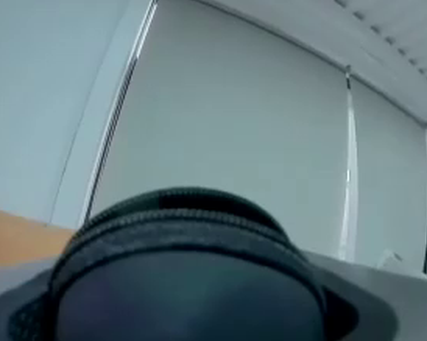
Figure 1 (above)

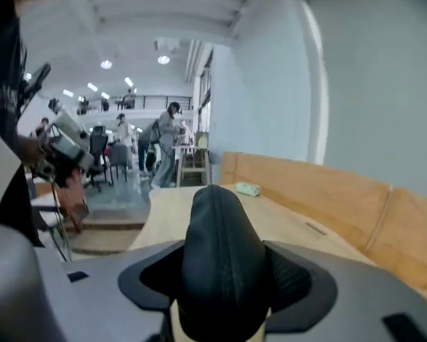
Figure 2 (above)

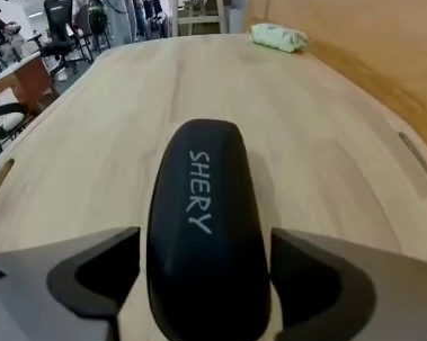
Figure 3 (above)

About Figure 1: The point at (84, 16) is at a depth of 84.7 centimetres.
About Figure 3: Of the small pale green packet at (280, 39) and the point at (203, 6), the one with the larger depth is the point at (203, 6).
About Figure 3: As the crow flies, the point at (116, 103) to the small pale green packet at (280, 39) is 46.1 centimetres.
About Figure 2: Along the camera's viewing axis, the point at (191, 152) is 244.8 centimetres out.
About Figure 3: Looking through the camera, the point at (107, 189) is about 16.2 centimetres away.
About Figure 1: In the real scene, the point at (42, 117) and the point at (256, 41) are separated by 144.8 centimetres, point to point.
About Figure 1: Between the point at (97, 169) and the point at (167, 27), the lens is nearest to the point at (97, 169).
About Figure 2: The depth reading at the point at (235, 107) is 144.7 centimetres.
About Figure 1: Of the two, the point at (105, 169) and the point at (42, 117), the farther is the point at (105, 169).
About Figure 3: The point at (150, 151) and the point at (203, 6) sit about 205.8 centimetres from each other.
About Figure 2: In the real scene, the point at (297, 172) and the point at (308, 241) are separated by 38.3 centimetres, point to point.
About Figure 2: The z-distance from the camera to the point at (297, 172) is 60.1 centimetres.
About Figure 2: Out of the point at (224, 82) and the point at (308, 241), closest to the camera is the point at (308, 241).
